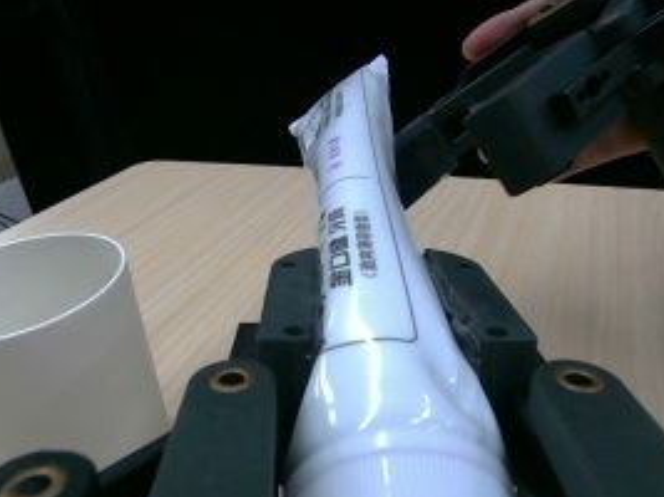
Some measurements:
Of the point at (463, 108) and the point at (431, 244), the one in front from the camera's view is the point at (463, 108).
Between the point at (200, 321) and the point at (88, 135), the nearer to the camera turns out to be the point at (200, 321).
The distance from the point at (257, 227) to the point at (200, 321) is 0.131m.
